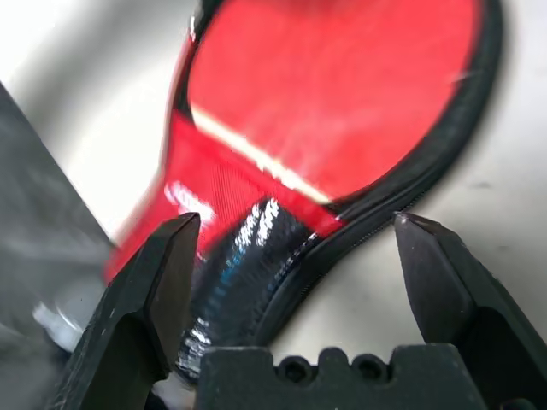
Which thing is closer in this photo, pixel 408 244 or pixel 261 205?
pixel 408 244

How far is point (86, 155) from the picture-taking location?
26.6 cm

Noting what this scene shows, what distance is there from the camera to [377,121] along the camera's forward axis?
176 mm

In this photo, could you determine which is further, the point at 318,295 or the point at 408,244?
the point at 318,295

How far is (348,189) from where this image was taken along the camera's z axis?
0.176 m

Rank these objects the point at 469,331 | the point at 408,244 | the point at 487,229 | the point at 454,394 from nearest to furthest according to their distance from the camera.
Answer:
the point at 454,394 < the point at 469,331 < the point at 408,244 < the point at 487,229

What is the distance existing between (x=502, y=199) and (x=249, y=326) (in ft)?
0.468

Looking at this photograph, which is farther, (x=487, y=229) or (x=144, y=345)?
(x=487, y=229)

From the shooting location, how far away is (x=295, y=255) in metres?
0.179

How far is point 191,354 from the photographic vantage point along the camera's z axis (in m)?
0.189

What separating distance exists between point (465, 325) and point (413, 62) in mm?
145

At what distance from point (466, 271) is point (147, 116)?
0.760 ft

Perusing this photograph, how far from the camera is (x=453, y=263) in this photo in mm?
85

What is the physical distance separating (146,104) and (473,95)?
0.212 meters

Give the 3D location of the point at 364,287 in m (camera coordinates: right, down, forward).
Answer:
(0.050, 0.043, 0.177)

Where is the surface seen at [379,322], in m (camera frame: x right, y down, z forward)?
(0.056, 0.060, 0.171)

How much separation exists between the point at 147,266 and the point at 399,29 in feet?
0.582

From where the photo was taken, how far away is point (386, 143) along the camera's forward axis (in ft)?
0.567

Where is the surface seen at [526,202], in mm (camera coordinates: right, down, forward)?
(123, -1, 159)

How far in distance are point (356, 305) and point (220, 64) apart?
17.0cm

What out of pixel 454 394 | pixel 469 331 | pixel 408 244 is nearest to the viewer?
pixel 454 394

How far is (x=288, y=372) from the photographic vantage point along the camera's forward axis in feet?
0.205

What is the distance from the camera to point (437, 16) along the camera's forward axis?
17.3cm
